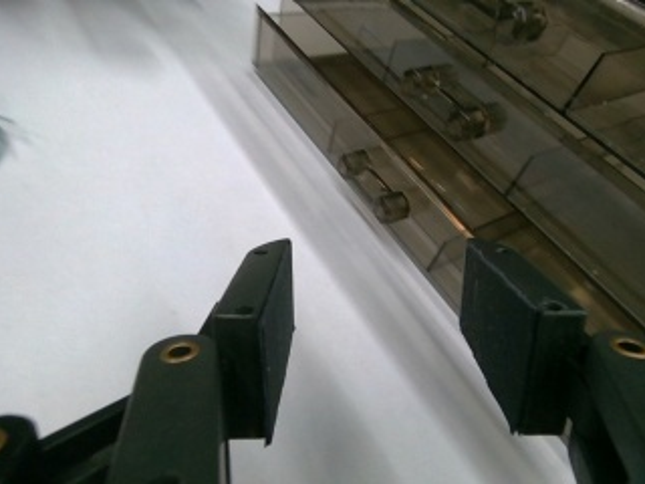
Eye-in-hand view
Depth estimate for the surface at 240,25, please. Measure in cm.
26.6
camera to the surface at 593,41 distance pls
Measure in cm.
11.1
Does the surface at 327,174 appear deeper in the image than the surface at 498,416? Write 1 for yes and 0 for no.
1
nearer the camera? the surface at 178,339 or the surface at 273,113
surface at 178,339
How far is the surface at 204,301 from me, looking through this camera (cm)?
14.6
how far away is the surface at 178,339 from the surface at 498,416
Measure in cm.
11.3
Give me the direct distance from the surface at 593,41 to the surface at 273,113. Measure in cm.
14.4
